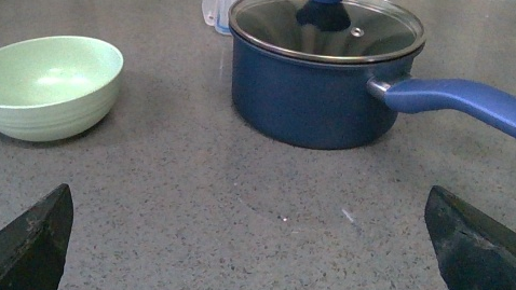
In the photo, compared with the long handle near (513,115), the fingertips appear lower.
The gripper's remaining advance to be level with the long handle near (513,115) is 0.13 meters.
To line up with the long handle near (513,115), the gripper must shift right.
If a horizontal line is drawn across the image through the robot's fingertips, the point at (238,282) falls below it.
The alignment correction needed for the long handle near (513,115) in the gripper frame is 0.17 meters right and 0.06 meters down.
